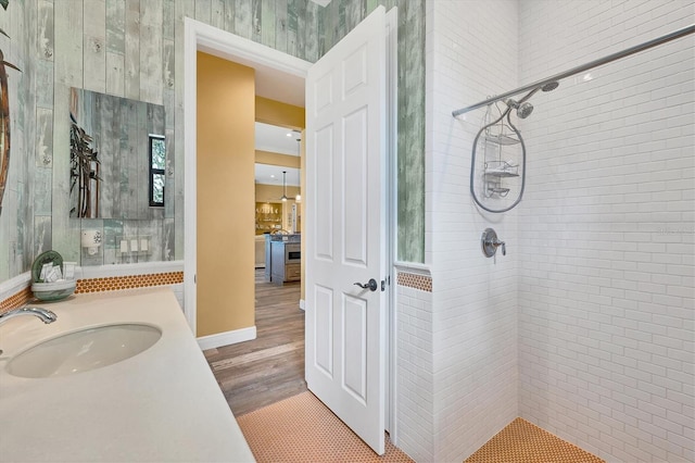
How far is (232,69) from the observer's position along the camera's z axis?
120 inches

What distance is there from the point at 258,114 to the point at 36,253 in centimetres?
294

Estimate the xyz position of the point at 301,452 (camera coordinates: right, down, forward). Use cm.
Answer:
(-25, 121, 164)

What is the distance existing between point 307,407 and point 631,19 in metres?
2.93

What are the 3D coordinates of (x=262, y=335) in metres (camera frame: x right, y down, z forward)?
(-0.95, 1.15, 3.33)

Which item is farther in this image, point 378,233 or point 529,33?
point 529,33

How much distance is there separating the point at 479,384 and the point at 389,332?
602 millimetres

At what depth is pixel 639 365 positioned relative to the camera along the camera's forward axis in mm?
1530

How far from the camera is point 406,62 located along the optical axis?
5.43ft

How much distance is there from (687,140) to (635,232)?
462mm

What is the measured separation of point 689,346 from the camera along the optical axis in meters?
1.39

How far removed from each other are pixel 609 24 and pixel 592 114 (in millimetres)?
470

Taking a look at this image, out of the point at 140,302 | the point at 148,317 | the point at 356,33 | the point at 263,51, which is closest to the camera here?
the point at 148,317

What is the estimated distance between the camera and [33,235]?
1.41 meters

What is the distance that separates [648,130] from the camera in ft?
4.93

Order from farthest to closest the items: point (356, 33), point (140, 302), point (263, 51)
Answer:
point (263, 51), point (356, 33), point (140, 302)

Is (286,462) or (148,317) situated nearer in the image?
(148,317)

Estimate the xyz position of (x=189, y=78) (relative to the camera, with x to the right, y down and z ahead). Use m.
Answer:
(-0.96, -0.93, 1.82)

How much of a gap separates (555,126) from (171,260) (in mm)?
2480

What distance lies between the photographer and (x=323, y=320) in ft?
6.72

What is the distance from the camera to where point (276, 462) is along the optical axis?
1.57 metres

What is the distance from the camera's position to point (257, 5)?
207 centimetres
